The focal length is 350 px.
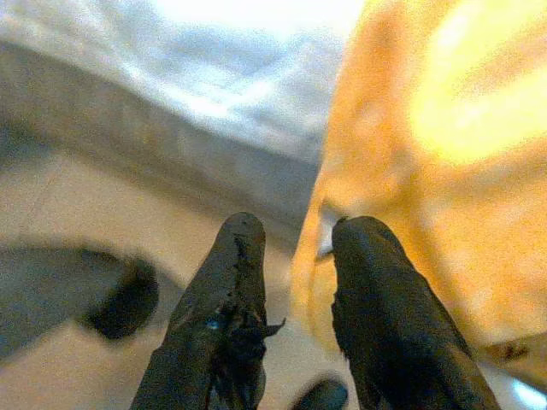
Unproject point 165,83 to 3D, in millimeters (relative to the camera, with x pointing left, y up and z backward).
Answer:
(70, 76, -220)

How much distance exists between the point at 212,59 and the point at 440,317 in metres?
0.175

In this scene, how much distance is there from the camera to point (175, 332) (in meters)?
0.061

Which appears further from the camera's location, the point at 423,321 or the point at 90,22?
the point at 90,22

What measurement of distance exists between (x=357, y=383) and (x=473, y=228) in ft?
0.179

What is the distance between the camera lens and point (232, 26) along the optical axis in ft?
0.567

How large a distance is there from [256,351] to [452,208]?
6.7 cm

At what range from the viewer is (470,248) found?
96mm

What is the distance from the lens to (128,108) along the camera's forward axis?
0.292m

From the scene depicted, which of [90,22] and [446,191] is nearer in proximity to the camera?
[446,191]

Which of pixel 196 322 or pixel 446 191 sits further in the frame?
pixel 446 191

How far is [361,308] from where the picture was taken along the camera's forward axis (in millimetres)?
72

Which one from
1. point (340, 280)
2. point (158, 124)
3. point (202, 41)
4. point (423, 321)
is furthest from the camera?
point (158, 124)

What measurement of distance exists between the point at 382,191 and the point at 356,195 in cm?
1.0

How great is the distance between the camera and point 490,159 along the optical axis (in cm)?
9.0

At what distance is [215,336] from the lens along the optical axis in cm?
6.0

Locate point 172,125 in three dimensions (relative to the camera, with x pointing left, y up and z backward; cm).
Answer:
(8.4, 6.3, -28.4)

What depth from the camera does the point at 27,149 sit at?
894mm

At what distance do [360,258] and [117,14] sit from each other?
20.6 centimetres

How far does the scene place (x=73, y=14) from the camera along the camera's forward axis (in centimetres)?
21.7

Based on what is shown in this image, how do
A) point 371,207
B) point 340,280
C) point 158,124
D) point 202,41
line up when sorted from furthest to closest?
1. point 158,124
2. point 202,41
3. point 371,207
4. point 340,280

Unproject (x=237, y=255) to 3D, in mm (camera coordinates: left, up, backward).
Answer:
(8, -12, -77)

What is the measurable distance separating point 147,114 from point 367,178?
230 mm
